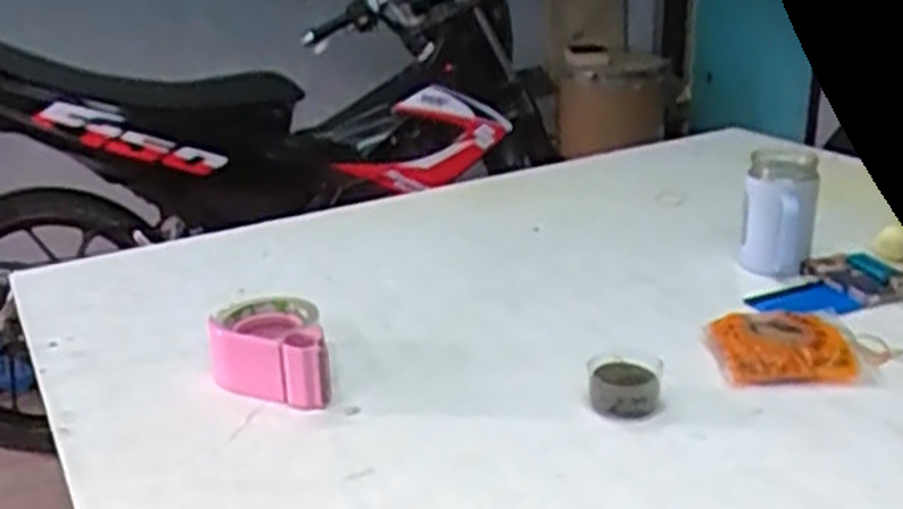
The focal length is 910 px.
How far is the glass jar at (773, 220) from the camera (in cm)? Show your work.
Opposite edges: (785, 148), (772, 277)
Actual span: about 14.1 cm
Apparent span = sqrt((785 - 772)^2 + (277 - 148)^2) = 130 px
Distance from the camera = focal length * actual span / apparent span = 910 * 14.1 / 130 = 98.7 cm
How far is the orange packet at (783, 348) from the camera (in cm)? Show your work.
Opposite edges: (709, 349), (854, 347)
Actual span: about 13.0 cm
Apparent span = sqrt((854 - 709)^2 + (349 - 347)^2) = 145 px
Distance from the camera = focal length * actual span / apparent span = 910 * 13.0 / 145 = 81.6 cm
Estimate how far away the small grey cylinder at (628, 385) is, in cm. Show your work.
Opposite edges: (588, 385), (660, 385)
Actual span: about 6.2 cm
Apparent span = 660 - 588 = 72 px
Distance from the camera = focal length * actual span / apparent span = 910 * 6.2 / 72 = 78.4 cm
